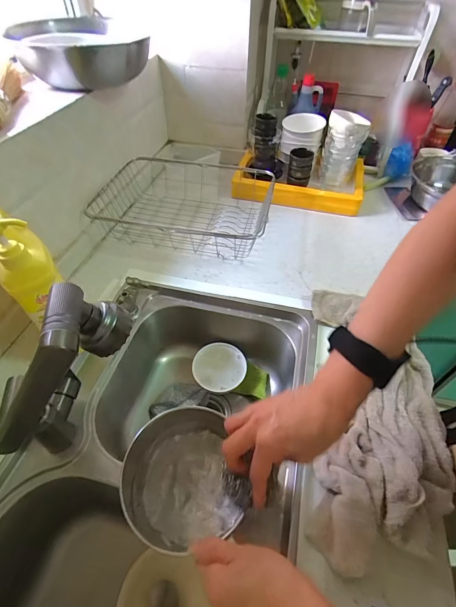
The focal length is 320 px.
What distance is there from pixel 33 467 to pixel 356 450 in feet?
1.427

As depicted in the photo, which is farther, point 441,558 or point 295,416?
point 441,558

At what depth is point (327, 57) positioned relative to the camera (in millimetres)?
863

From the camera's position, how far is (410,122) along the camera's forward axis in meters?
1.006

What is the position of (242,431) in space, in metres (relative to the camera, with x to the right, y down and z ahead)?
(0.014, 0.126, 0.316)

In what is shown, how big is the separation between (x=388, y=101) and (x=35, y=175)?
3.386 ft

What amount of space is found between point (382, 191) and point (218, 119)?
1.709 feet

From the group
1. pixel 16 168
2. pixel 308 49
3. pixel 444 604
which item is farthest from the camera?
pixel 308 49

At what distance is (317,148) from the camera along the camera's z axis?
2.828ft

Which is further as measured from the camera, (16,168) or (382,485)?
(16,168)

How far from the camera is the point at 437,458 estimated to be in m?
0.418

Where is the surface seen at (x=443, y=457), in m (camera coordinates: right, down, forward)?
(0.280, 0.199, 0.417)

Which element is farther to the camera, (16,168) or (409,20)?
(409,20)

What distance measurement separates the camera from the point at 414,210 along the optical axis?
856mm

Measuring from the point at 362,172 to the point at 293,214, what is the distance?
30.0 cm

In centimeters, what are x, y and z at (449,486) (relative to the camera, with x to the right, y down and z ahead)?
(28.2, 23.3, 40.9)

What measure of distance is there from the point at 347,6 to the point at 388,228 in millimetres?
652

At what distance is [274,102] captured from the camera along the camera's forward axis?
926mm

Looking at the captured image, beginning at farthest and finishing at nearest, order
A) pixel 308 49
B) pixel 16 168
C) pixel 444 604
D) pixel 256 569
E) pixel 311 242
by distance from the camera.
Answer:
1. pixel 308 49
2. pixel 311 242
3. pixel 16 168
4. pixel 444 604
5. pixel 256 569

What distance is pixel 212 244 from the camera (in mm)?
722

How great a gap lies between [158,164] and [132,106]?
0.152 m

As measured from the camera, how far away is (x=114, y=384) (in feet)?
2.218

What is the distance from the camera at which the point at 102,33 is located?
697 millimetres
